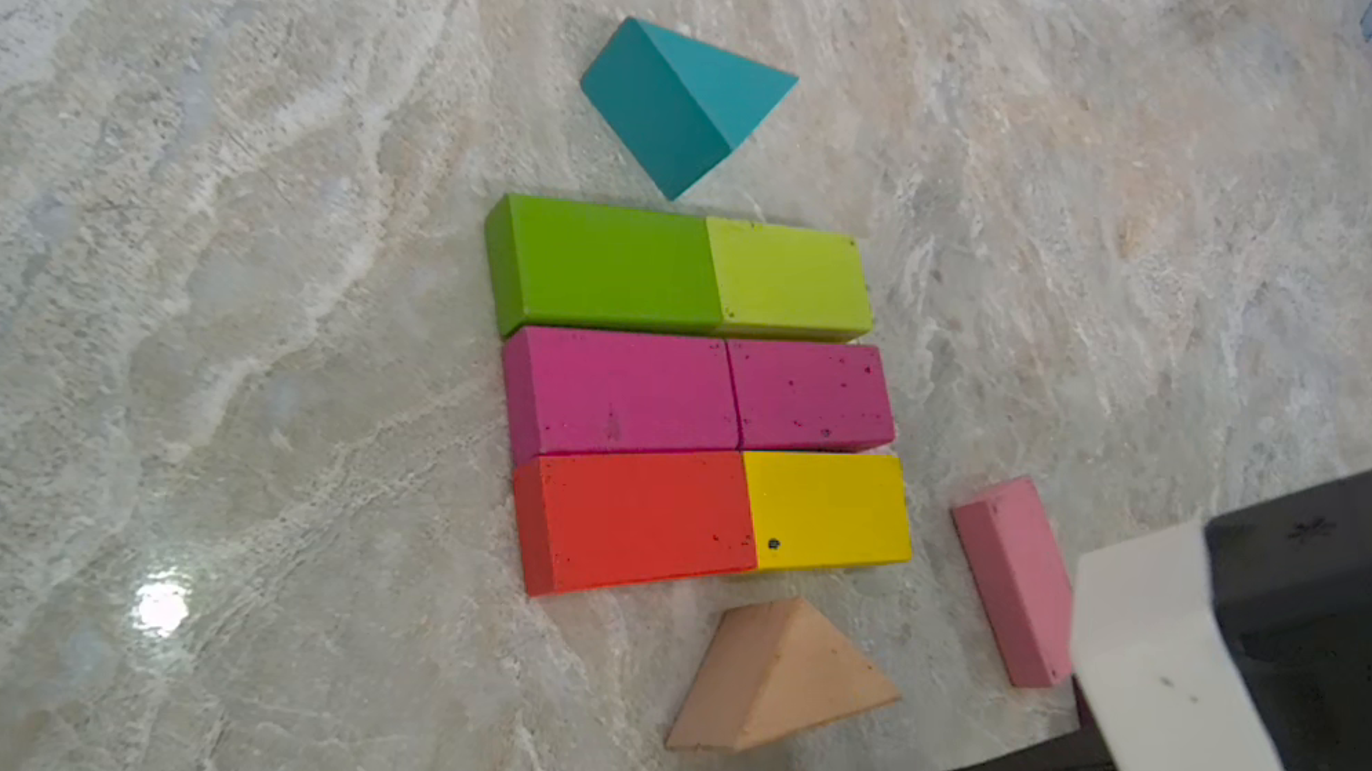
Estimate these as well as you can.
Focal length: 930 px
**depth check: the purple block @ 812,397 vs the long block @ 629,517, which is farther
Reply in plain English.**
As for the purple block @ 812,397 and the long block @ 629,517, the farther away is the purple block.

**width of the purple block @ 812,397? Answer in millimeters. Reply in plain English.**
The real width of the purple block @ 812,397 is roughly 30 millimeters.

